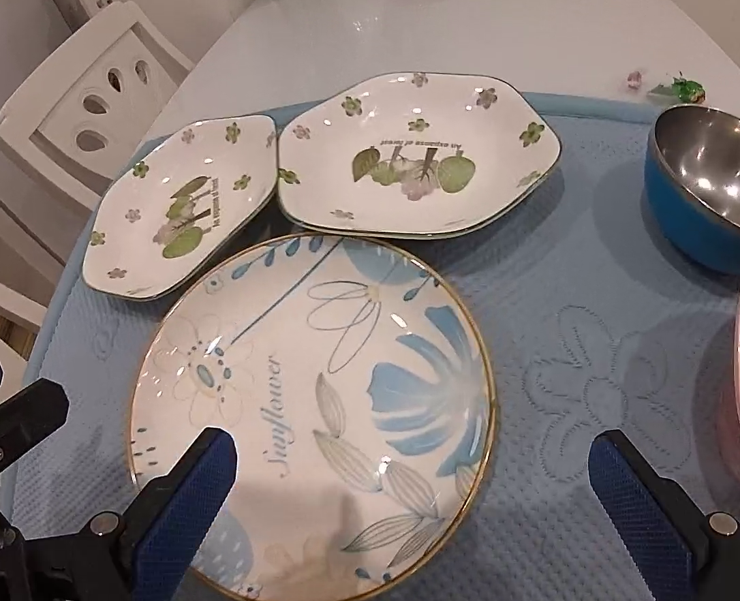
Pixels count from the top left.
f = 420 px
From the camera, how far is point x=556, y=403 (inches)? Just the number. 7.3
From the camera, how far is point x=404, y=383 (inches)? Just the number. 8.2
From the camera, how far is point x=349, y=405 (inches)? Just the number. 8.3
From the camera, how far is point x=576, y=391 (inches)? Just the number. 7.3
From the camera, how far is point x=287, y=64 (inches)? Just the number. 17.3
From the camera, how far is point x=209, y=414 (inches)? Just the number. 8.8
